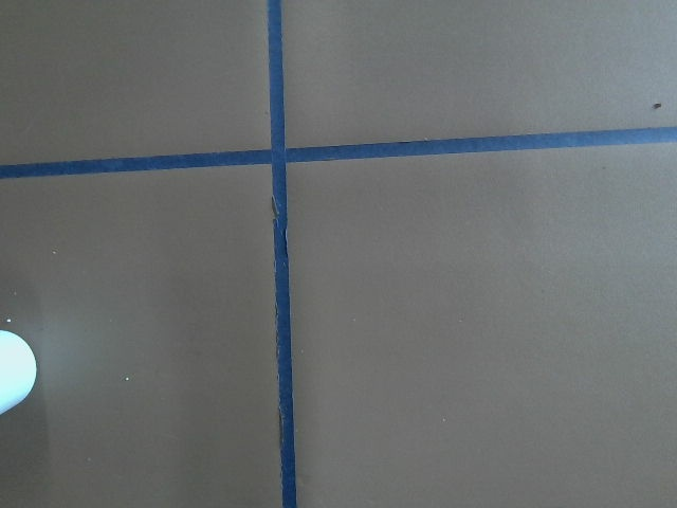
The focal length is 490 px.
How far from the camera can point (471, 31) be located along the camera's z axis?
0.343 m

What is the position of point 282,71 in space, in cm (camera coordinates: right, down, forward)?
(-4.1, -13.0, 35.1)

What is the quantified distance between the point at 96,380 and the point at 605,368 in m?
0.360

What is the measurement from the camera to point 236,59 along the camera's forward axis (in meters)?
0.353

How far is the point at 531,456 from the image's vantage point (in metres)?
0.336

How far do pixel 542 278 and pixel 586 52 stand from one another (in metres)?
0.160

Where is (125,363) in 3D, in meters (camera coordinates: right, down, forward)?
(-0.156, 0.081, 0.356)

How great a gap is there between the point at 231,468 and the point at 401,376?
139mm

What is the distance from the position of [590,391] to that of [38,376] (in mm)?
395

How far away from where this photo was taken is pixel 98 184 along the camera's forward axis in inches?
14.13

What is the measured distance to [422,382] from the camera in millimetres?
342

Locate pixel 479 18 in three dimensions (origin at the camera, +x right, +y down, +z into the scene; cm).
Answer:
(9.8, -16.4, 34.2)

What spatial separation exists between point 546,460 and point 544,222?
0.537ft

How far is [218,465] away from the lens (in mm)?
350

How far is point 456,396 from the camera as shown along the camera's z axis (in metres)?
0.340

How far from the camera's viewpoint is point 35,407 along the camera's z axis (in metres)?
0.360

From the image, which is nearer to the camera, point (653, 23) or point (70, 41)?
point (653, 23)

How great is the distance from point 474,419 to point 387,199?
16.4 cm

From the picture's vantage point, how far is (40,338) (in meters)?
0.361
